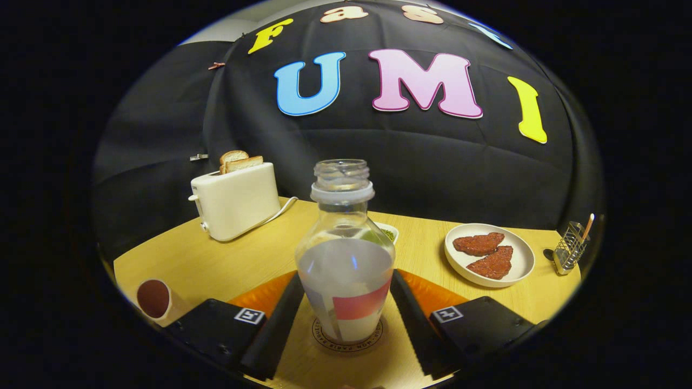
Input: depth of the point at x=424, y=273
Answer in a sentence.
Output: Its depth is about 21.6 cm.
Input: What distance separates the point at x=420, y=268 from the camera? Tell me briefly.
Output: 22.7 cm or so.
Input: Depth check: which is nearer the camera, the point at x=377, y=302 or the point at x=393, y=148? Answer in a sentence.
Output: The point at x=377, y=302 is the nearer one.
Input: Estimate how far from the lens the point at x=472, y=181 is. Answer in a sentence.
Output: I'd say 43.2 cm.
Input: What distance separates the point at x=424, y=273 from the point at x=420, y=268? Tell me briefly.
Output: Close to 1.1 cm.
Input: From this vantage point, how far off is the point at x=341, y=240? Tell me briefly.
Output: 9.6 cm, roughly.
